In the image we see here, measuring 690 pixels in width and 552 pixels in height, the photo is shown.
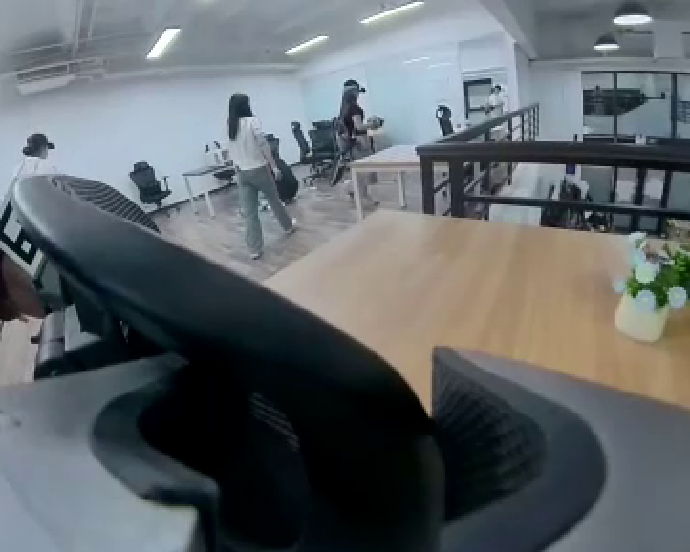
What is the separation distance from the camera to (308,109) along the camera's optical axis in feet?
18.538

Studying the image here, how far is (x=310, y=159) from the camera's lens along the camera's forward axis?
519.1cm

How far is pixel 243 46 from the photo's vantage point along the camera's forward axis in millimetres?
4916

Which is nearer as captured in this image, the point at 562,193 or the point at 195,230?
the point at 195,230

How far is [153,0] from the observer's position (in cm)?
259.4

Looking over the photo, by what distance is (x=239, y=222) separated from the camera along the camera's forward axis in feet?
12.947

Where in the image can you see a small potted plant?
(658, 283)

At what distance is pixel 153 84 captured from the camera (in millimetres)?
4210

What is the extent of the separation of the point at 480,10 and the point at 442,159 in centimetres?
486.0

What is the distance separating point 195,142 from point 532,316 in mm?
6570

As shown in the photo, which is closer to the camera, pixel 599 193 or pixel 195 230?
pixel 195 230

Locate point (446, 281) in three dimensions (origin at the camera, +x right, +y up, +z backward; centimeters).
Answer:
(26.9, -2.1, -75.9)

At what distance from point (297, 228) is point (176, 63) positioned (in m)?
4.545

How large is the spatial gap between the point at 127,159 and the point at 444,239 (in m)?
6.075

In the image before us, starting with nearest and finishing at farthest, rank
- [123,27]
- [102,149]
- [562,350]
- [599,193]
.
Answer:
[562,350]
[123,27]
[102,149]
[599,193]

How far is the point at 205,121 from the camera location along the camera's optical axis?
5.222 meters

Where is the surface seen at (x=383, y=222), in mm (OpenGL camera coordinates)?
(161, 220, -1184)

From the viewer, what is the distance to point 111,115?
393.3 cm

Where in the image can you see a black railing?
[645, 167]
